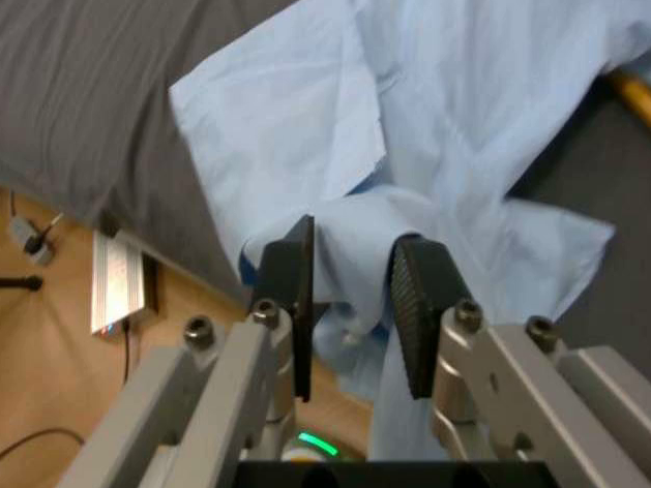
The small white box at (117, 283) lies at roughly 1045 millimeters from the camera.
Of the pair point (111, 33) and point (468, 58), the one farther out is point (111, 33).
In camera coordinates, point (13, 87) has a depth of 490 millimeters.
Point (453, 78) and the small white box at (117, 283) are 1103 millimeters apart.
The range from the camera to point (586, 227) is 257 millimeters.
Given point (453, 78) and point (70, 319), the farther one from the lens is point (70, 319).
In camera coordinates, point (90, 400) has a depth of 1017 millimeters.
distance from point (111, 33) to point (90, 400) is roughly 900 millimeters
